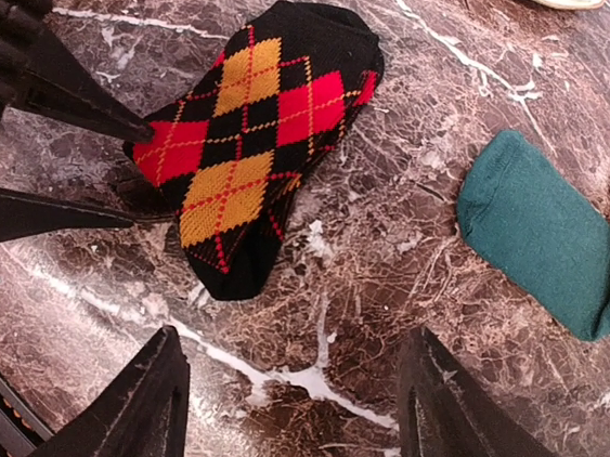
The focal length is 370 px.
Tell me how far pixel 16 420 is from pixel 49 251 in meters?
0.103

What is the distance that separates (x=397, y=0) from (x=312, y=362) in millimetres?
236

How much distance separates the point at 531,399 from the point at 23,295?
0.292 m

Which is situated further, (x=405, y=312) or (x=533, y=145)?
(x=533, y=145)

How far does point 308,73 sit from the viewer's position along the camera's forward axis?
186 millimetres

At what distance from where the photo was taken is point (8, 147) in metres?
0.177

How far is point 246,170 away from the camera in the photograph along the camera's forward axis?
15.8 cm

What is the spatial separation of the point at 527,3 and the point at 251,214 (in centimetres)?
29.3

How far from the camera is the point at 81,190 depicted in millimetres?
177

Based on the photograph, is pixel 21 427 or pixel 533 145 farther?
pixel 533 145

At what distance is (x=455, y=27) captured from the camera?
220 mm

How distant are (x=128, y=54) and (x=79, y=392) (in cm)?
19.9

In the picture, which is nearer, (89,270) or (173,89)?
(89,270)

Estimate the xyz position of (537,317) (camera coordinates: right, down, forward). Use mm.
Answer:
(135, 52, 183)

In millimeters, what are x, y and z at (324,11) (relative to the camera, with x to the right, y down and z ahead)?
(12, -126, 190)

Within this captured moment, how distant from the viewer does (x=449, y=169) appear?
0.642 feet

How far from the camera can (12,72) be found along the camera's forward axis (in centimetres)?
8.2

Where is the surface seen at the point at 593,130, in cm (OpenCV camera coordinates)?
(21.8, -7.1, 21.5)

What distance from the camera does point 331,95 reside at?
0.184 m

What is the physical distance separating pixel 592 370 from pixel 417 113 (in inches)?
7.87

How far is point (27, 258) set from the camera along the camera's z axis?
16.6 cm
